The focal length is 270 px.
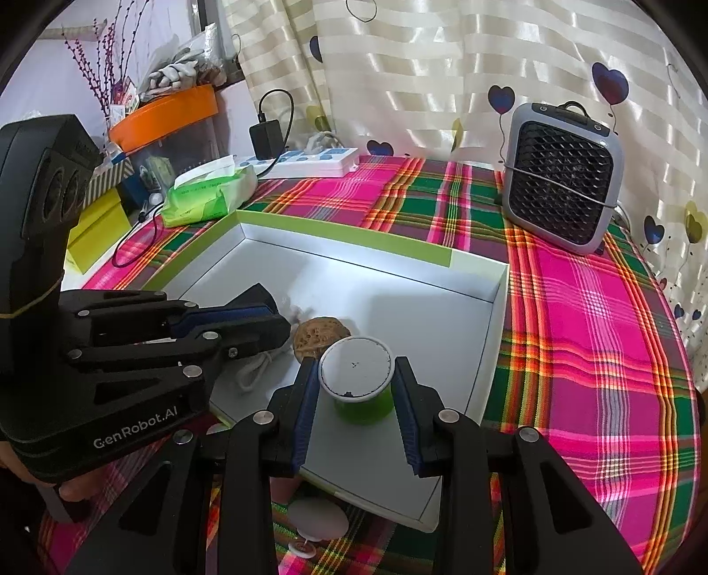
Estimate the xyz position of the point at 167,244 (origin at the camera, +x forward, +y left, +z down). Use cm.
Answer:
(29.1, 24.1, -6.7)

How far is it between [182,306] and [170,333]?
1.6cm

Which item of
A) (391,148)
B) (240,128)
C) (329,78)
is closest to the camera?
(329,78)

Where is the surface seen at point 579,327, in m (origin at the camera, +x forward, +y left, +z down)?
(0.145, -0.164, 0.023)

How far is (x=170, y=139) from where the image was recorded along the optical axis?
0.383 meters

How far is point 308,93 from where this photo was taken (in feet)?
1.180

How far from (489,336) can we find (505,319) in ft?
0.099

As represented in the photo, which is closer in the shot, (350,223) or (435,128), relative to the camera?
(350,223)

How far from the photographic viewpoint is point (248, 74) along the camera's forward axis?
35.9 centimetres

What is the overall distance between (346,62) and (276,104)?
0.165 metres

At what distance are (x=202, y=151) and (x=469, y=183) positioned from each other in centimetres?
53.9

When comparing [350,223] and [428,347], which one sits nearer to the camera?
[428,347]

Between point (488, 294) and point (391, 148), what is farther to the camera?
point (391, 148)

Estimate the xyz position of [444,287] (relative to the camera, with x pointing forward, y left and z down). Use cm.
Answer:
(18.0, -6.3, -0.6)

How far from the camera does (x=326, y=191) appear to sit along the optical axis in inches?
12.96

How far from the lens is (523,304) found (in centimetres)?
16.7

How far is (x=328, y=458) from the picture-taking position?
0.116 m

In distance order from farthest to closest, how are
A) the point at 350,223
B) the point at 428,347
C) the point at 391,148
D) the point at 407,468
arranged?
the point at 391,148 → the point at 350,223 → the point at 428,347 → the point at 407,468

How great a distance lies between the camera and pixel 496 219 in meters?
0.249

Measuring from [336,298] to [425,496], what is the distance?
13.6 cm

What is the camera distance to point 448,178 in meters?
0.333

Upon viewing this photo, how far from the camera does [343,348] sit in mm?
122

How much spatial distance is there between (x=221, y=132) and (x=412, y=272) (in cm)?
59.0
